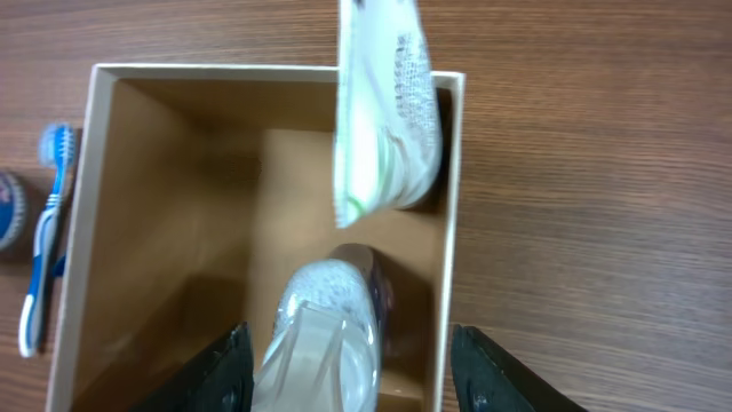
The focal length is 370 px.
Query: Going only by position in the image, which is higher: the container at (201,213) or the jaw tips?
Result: The container at (201,213)
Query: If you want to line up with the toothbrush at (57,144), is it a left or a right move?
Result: left
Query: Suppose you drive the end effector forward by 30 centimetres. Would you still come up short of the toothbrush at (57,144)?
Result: Nope
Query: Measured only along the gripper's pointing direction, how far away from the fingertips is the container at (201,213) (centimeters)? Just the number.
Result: 18.1
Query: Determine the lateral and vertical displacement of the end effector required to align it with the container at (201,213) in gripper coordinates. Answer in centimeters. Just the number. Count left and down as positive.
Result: +12.4, +5.2
